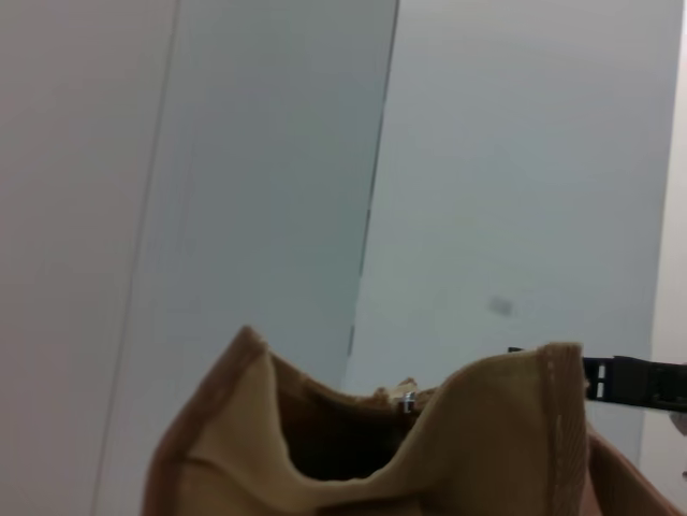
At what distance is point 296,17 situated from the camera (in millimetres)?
721

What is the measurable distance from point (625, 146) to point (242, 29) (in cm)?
50.8

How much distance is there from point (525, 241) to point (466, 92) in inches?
8.42

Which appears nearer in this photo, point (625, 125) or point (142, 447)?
point (142, 447)

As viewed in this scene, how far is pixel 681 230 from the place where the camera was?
1503 millimetres

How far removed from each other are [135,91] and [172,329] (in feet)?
0.673

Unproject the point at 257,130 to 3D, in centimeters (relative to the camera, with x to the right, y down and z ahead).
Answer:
(-8.1, -13.4, 67.1)

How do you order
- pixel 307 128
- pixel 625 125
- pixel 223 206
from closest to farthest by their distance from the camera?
pixel 223 206
pixel 307 128
pixel 625 125

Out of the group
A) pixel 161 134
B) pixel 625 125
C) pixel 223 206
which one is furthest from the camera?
pixel 625 125

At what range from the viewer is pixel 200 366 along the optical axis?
0.620 meters

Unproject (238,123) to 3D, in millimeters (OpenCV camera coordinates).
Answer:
(-96, -136, 646)

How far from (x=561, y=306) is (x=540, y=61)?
0.323m

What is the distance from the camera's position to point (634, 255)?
82.6cm

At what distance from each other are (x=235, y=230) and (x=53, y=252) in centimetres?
20.6

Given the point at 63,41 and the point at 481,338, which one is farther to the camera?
the point at 481,338

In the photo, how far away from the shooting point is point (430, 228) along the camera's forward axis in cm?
86.4

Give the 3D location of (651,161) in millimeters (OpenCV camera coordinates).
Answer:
(398, -126, 836)

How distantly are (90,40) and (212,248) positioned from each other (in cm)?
21.2

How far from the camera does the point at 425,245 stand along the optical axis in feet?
2.830

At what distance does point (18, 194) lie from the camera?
44.8cm

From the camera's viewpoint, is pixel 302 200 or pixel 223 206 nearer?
pixel 223 206

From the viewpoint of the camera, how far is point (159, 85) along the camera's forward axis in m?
0.553

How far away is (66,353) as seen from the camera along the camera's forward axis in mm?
490
